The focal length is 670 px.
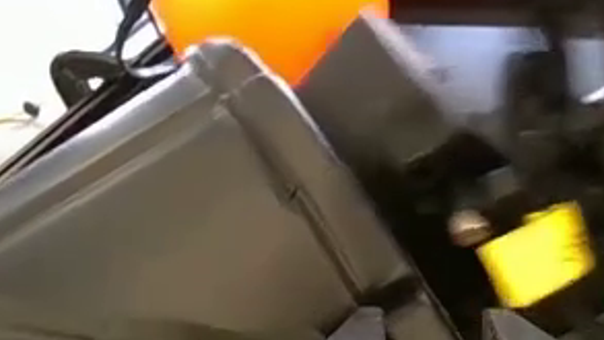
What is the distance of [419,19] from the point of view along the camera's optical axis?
503mm

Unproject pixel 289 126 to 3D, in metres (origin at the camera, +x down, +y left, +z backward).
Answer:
(-0.009, 0.002, -0.148)

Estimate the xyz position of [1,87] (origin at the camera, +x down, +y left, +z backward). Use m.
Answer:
(-0.337, 1.253, -2.916)

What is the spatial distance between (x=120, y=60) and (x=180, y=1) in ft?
0.299

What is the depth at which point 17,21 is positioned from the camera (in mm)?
3527

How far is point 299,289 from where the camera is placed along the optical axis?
0.141 meters

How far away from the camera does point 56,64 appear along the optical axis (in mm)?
553

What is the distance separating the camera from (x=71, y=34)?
3182mm

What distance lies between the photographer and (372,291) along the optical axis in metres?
0.138

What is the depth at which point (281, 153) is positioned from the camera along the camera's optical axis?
14.8 centimetres

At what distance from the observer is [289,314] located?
14.0 cm

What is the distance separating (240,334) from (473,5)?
41.5 cm

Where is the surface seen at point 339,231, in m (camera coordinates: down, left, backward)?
(0.013, -0.008, -0.141)

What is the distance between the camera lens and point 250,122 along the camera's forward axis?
15.1cm
